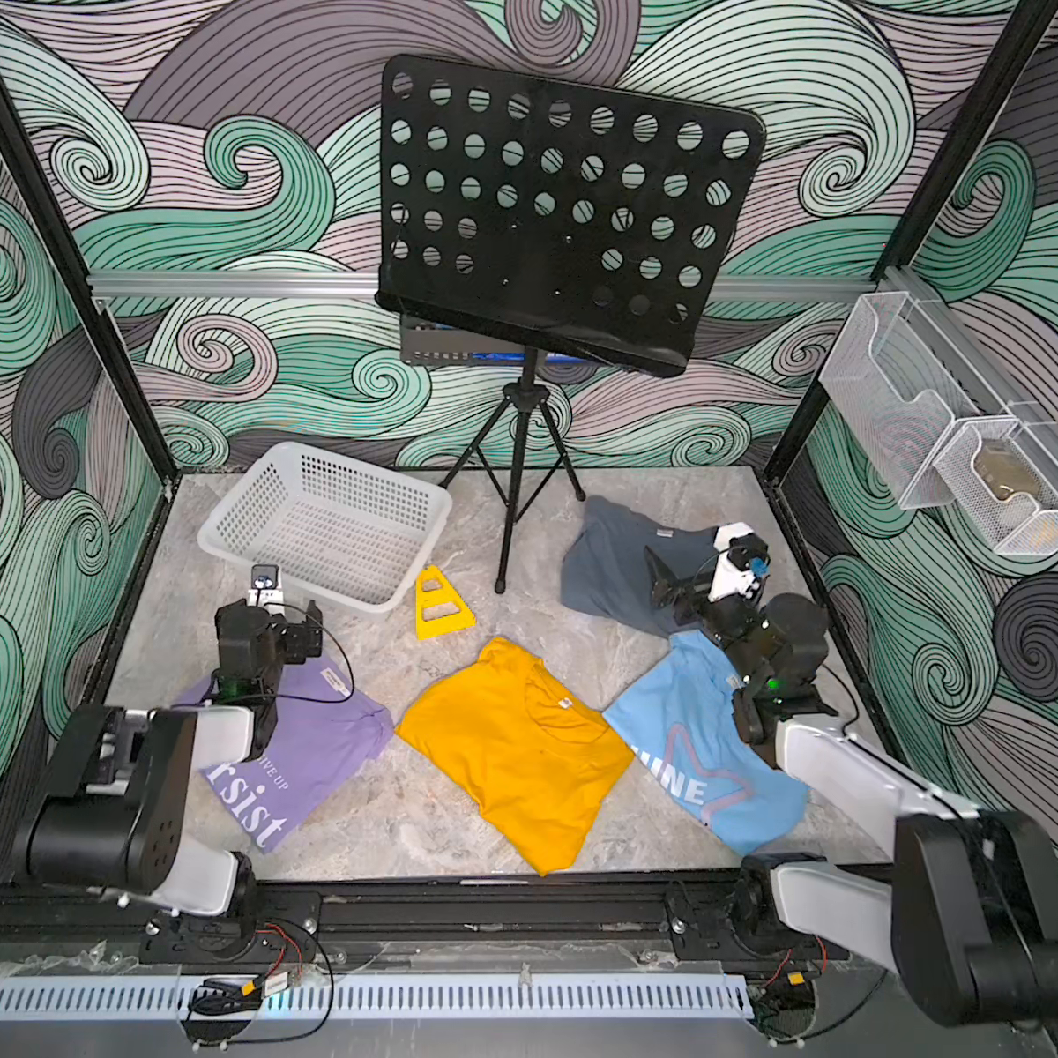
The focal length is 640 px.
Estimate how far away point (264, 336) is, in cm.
106.4
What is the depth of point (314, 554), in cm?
109.8
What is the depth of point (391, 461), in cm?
126.8
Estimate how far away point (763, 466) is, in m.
1.276
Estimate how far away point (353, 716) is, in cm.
90.5
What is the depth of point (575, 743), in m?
0.886
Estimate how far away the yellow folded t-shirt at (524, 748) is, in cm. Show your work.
Edges: (451, 674), (598, 821)
Physical size ~ 27.5 cm
Size in pixels = sqrt((598 - 451)**2 + (821 - 674)**2) = 208 px
Depth = focal length * physical size / size in pixels = 640 * 27.5 / 208 = 84.6 cm
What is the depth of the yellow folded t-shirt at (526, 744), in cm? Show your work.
Edges: (470, 800), (581, 688)
Physical size ~ 23.0 cm
Size in pixels = sqrt((581 - 470)**2 + (800 - 688)**2) = 158 px
Depth = focal length * physical size / size in pixels = 640 * 23.0 / 158 = 93.2 cm
